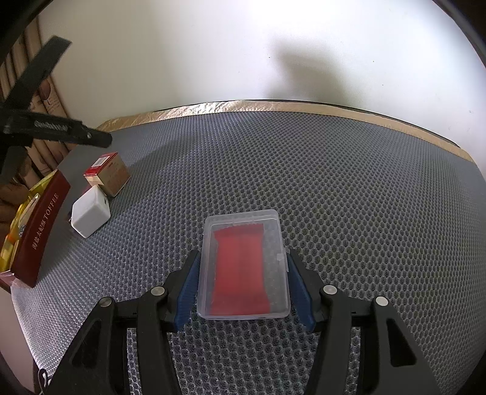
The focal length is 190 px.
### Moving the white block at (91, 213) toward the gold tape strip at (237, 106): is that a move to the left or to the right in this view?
right

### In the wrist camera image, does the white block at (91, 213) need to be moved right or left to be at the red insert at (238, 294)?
right

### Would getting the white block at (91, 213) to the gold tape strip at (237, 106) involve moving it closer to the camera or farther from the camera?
farther

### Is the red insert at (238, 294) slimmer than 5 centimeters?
yes

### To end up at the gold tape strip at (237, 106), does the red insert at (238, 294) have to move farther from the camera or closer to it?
farther

